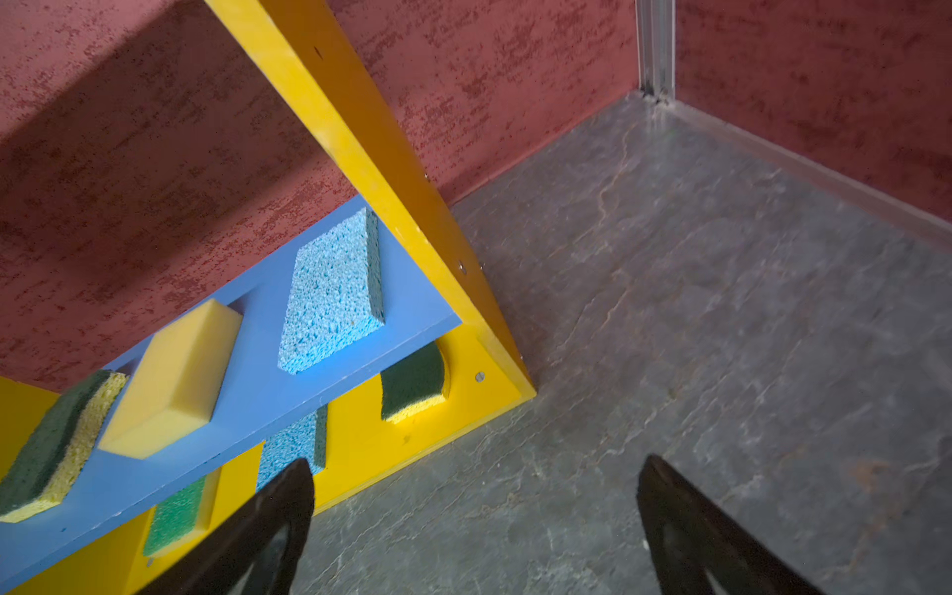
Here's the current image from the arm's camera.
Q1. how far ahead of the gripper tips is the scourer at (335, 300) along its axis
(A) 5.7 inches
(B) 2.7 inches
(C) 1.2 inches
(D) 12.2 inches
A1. A

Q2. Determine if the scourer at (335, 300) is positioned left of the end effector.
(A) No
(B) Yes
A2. B

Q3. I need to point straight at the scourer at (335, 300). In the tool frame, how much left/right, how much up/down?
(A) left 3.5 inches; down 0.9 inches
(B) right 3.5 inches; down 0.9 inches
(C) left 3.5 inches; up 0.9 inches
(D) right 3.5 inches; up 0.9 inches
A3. A

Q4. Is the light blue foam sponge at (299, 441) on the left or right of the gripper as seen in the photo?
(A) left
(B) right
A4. A

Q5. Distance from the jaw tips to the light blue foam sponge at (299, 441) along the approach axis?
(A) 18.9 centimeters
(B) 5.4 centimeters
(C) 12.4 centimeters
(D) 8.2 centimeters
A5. A

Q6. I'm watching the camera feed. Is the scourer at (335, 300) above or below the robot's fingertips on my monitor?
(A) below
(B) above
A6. B

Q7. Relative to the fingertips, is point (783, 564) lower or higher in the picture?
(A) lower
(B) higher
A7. A

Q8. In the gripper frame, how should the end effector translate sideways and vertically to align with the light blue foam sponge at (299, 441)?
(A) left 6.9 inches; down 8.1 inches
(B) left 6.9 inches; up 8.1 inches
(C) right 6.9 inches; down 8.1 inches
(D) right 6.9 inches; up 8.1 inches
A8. A

